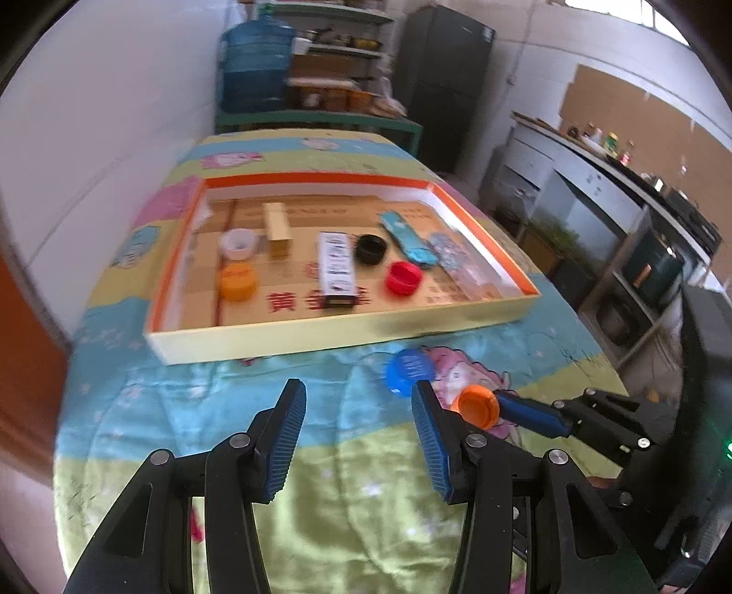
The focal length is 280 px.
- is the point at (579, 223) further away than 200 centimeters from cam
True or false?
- false
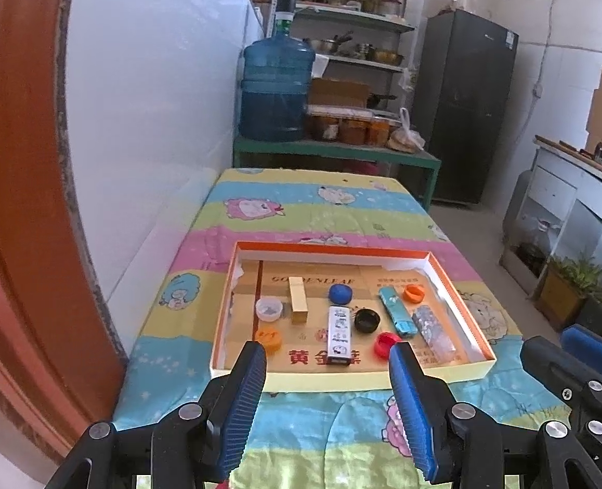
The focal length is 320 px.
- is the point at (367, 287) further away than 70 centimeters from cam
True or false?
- false
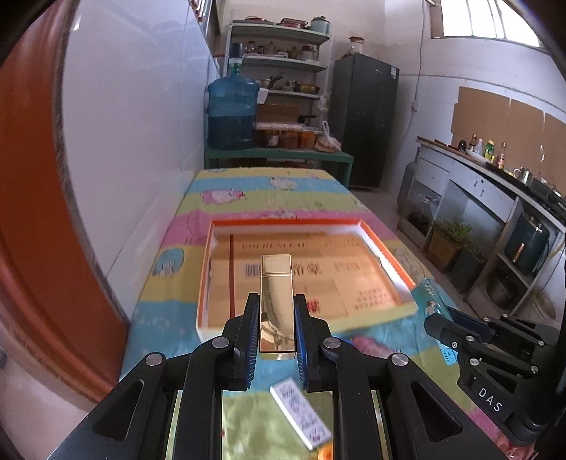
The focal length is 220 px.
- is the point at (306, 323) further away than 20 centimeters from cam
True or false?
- false
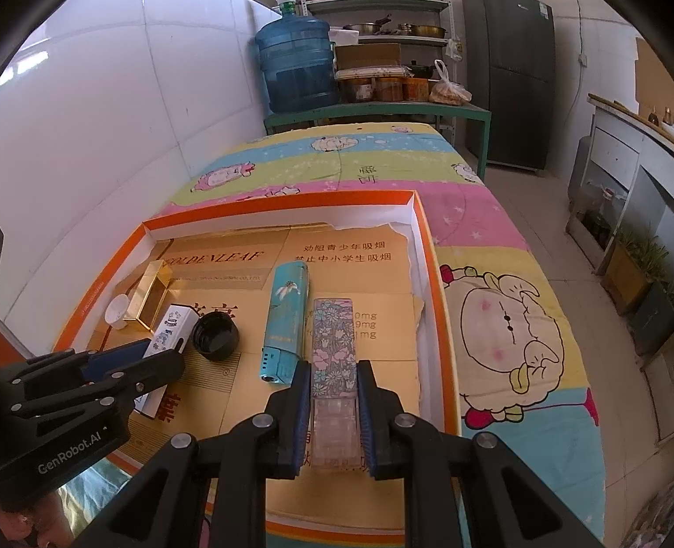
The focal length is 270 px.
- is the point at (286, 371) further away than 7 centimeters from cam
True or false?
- true
